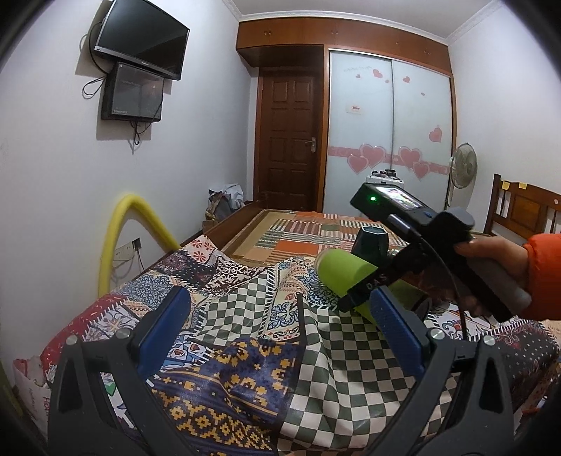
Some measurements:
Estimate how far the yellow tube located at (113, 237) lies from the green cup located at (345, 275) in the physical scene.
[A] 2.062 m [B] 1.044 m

[B] 1.044 m

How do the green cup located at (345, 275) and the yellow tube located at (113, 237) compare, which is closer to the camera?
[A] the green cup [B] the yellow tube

[A] the green cup

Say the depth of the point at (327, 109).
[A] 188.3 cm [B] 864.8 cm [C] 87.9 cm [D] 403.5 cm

[A] 188.3 cm

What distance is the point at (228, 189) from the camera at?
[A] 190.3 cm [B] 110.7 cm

[A] 190.3 cm

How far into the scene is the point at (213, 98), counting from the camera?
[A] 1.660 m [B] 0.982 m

[A] 1.660 m

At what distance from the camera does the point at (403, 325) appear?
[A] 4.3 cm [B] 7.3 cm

[B] 7.3 cm

